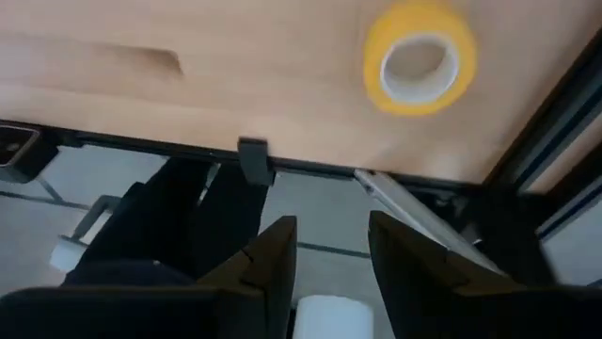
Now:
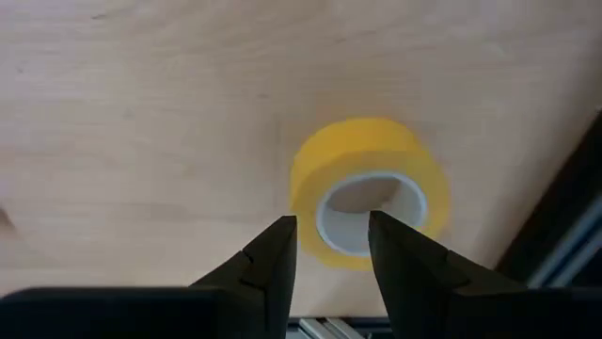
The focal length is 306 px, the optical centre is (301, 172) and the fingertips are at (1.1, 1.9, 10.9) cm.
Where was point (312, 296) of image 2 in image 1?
[369, 151]
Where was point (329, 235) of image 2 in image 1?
[391, 88]
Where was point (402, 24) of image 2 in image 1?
out of view
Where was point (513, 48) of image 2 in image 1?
out of view
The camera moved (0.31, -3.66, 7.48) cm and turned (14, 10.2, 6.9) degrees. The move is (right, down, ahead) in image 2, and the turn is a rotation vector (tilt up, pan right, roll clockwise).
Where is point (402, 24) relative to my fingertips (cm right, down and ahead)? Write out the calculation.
Same point in image 1: out of view, so can't triangulate
Estimated depth ≈ 10.0 cm
Right of the camera = (x - centre x) * depth / focal length = (402 - 301) * 10.0 / 306 = 3.3 cm
Down from the camera = (y - centre y) * depth / focal length = (24 - 172) * 10.0 / 306 = -4.8 cm
Offset = (right, down, depth) - fingertips = (3.3, -4.8, 10.0) - (1.1, 1.9, 10.9) = (2.2, -6.7, -0.9) cm
Between the fingers? no
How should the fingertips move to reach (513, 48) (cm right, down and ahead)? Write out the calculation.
Same point in image 1: out of view, so can't triangulate
Estimated depth ≈ 10.6 cm
Right of the camera = (x - centre x) * depth / focal length = (513 - 301) * 10.6 / 306 = 7.3 cm
Down from the camera = (y - centre y) * depth / focal length = (48 - 172) * 10.6 / 306 = -4.3 cm
Offset = (right, down, depth) - fingertips = (7.3, -4.3, 10.6) - (1.1, 1.9, 10.9) = (6.2, -6.2, -0.3) cm
Between the fingers? no
